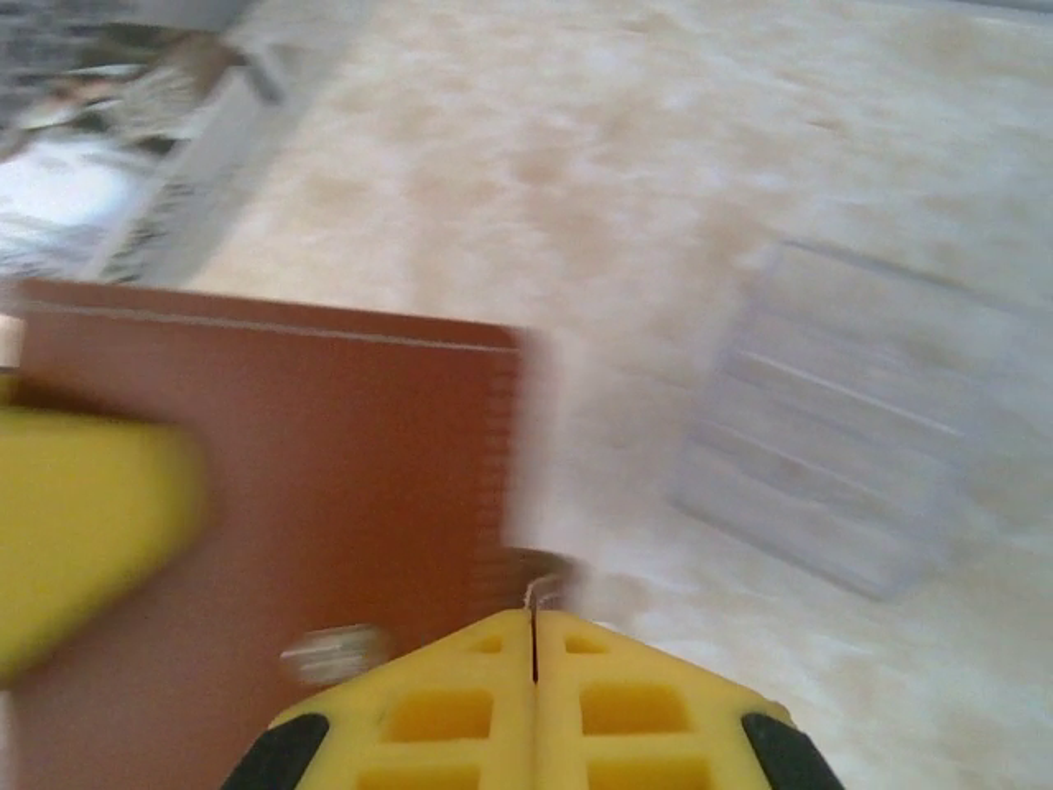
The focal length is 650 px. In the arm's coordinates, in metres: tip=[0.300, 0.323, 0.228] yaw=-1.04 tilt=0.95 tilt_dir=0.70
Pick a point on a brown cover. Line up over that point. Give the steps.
Brown cover: at (352, 432)
Where the gripper would land: (639, 704)
Gap right in the image ~ -0.022 m
Gap up in the image ~ 0.028 m
Image right, in the arm's axes = (cos(yaw), sin(yaw)) = (cos(-1.04), sin(-1.04)) = (0.506, -0.862)
Image up, in the arm's axes = (-sin(yaw), cos(yaw)) = (0.862, 0.506)
Move = gap right * image right + gap up * image up = -0.022 * (0.506, -0.862) + 0.028 * (0.862, 0.506) = (0.013, 0.033) m
Goal = tip + move = (0.300, 0.323) + (0.013, 0.033) = (0.313, 0.356) m
Distance to move = sqrt(0.013**2 + 0.033**2) = 0.035 m
Already lined up (within 0.02 m)? 0.035 >= 0.02, so no
